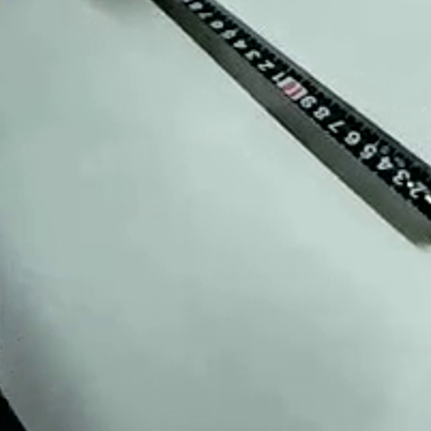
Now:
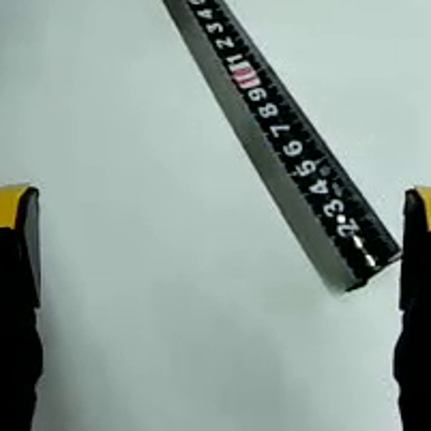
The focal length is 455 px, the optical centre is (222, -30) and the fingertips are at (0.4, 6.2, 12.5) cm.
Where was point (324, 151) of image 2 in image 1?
[379, 133]
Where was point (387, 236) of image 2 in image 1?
out of view
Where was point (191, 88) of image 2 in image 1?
[241, 110]
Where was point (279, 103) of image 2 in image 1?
[329, 105]
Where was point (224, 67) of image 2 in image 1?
[272, 85]
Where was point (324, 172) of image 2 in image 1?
[385, 151]
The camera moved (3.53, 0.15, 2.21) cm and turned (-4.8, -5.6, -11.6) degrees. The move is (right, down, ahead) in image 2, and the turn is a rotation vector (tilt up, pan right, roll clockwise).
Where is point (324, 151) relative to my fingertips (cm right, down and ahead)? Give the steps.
Same point in image 1: (379, 133)
Lens distortion: large, but it mostly cancels out here
Corrected for the turn = (379, 133) rotated by (4.8, 5.6, 11.6) degrees = (392, 129)
Parallax in x = 392 - 324 = 68 px
Pixels from centre = 392 - 222 = 170 px
Depth = (focal length * move right - pixels from centre * move ahead) / parallax = (455 * 3.53 - 170 * 2.21) / 68 = (1606.15 - 375.7) / 68 = 1230.45 / 68 = 18.1 cm
Right of the camera: about 4.4 cm
Down from the camera: about 7.8 cm
From the fingertips = (right, down, depth) - fingertips = (4.4, 7.8, 18.1) - (0.4, 6.2, 12.5) = (4.0, 1.6, 5.6) cm
If I closed now, would that point be between the fingertips? no
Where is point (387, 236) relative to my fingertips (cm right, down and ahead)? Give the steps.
Same point in image 1: out of view, so can't triangulate
Depth: about 14.4 cm
Right of the camera: about 6.3 cm
Down from the camera: about 10.2 cm
From the fingertips = (right, down, depth) - fingertips = (6.3, 10.2, 14.4) - (0.4, 6.2, 12.5) = (5.9, 4.0, 1.9) cm
If I closed now, would that point be between the fingertips? no
